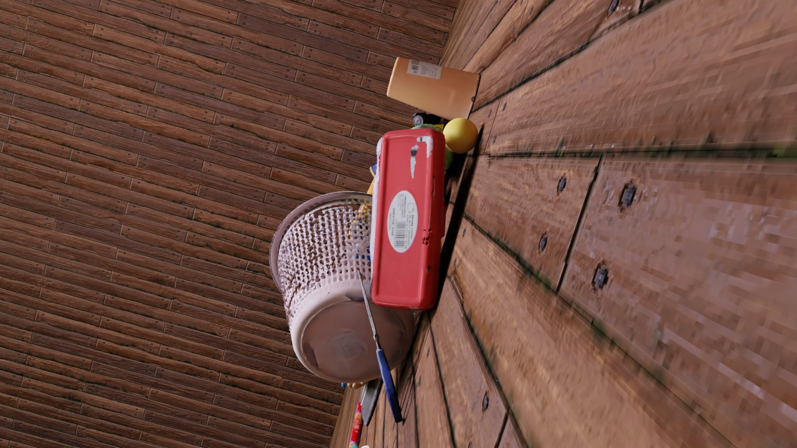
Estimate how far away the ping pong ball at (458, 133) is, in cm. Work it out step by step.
Opposite edges: (460, 117), (460, 154)
Real span parallel to the image plane ≈ 4.2 cm
Apparent span = 154 - 117 = 37 px
Focal length ≈ 570 px
Distance from the camera = focal length · real span / apparent span = 570 · 4.2 / 37 = 64.7 cm
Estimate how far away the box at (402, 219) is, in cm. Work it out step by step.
Opposite edges: (414, 129), (402, 309)
Real span parallel to the image plane ≈ 20.9 cm
Apparent span = √((414 - 402)² + (309 - 129)²) = 180 px
Distance from the camera = focal length · real span / apparent span = 570 · 20.9 / 180 = 66.2 cm
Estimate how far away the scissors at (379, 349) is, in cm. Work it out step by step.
Opposite edges: (357, 271), (399, 422)
Real span parallel to the image plane ≈ 17.6 cm
Apparent span = √((399 - 357)² + (422 - 271)²) = 157 px
Distance from the camera = focal length · real span / apparent span = 570 · 17.6 / 157 = 63.9 cm
